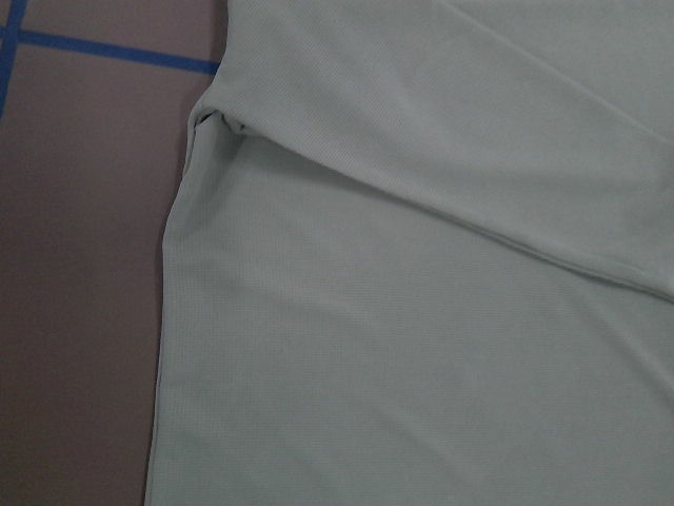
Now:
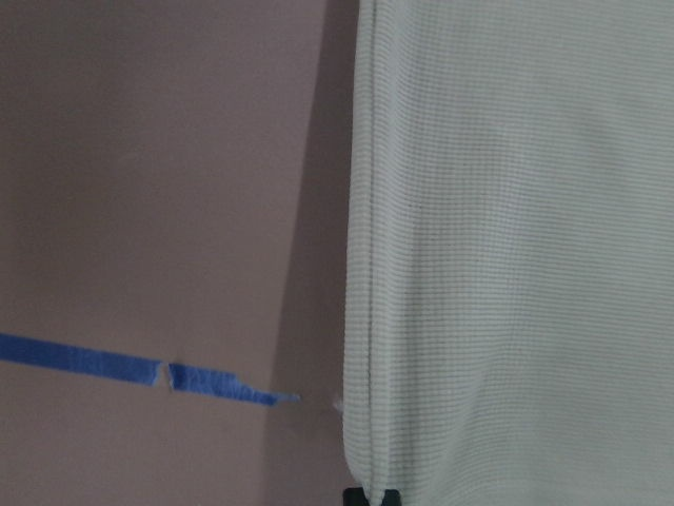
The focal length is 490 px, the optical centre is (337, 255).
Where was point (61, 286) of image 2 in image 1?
out of view
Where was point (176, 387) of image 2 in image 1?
out of view
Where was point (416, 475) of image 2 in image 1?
out of view
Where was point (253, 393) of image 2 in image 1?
out of view
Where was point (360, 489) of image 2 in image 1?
out of view
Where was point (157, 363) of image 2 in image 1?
out of view
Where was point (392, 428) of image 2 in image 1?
out of view
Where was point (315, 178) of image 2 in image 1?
out of view
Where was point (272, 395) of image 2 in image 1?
out of view
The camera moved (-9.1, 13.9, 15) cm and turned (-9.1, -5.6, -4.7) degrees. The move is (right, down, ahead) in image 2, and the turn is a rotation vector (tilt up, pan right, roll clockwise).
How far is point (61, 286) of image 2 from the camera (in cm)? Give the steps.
Same point in image 1: out of view, so can't triangulate
Depth by eye: about 18.0 cm
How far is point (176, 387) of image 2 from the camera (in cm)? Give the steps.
Same point in image 1: out of view, so can't triangulate
Depth by eye: about 18.4 cm
